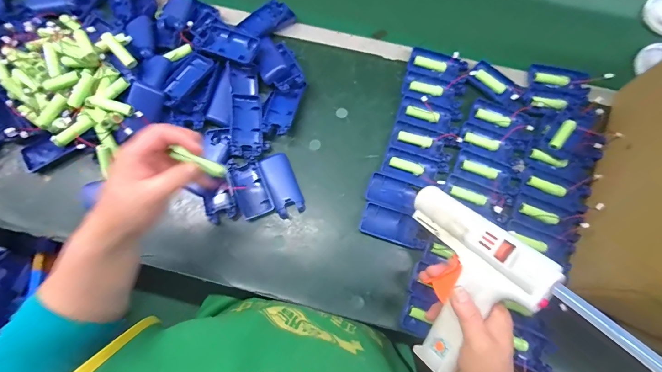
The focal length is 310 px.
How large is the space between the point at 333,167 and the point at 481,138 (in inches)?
9.14

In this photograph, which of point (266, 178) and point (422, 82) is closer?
point (266, 178)

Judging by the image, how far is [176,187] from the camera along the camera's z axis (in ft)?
1.030

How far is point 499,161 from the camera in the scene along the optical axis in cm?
47.3

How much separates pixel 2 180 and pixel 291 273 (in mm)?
462

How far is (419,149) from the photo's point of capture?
47.5cm

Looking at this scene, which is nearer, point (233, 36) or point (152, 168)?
point (152, 168)

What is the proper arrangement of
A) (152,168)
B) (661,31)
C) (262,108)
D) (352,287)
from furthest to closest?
(661,31)
(262,108)
(352,287)
(152,168)

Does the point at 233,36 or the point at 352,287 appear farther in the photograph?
the point at 233,36

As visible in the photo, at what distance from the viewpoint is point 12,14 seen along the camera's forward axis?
19.81 inches

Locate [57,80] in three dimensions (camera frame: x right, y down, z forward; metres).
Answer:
(-0.381, -0.147, 0.433)

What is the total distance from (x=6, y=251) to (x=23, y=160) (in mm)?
640

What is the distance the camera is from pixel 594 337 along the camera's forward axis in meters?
0.387

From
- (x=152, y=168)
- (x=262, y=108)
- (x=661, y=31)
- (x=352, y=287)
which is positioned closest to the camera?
(x=152, y=168)

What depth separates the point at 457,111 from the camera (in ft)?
1.596

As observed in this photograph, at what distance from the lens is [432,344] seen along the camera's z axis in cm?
33.2

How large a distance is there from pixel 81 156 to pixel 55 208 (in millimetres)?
83

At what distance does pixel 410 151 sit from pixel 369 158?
62 millimetres

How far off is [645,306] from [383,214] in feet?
0.962

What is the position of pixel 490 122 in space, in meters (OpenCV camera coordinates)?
(0.250, -0.099, 0.489)

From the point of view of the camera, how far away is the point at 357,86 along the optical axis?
512 mm

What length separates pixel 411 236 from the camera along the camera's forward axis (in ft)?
1.450

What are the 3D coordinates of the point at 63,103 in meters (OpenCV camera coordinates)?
(-0.368, -0.114, 0.427)
